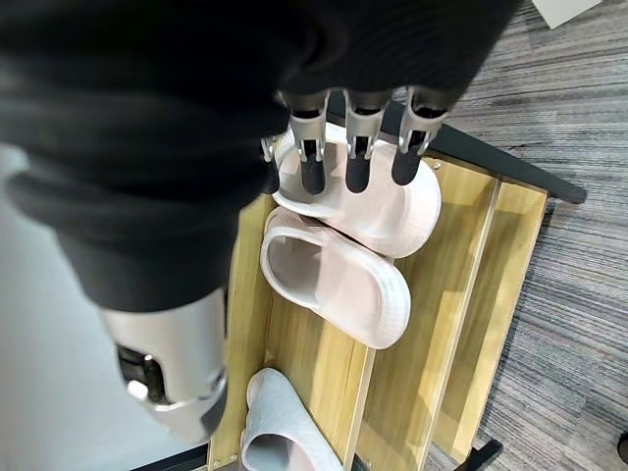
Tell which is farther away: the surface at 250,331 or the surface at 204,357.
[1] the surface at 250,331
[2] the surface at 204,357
1
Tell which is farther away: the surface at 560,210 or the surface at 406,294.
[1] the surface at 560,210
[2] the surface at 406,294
1
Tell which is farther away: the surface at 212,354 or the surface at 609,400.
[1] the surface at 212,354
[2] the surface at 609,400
2
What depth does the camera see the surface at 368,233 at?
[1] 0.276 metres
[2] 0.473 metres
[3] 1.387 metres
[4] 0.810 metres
1
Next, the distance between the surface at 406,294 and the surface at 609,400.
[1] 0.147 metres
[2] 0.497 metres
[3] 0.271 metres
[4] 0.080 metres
2
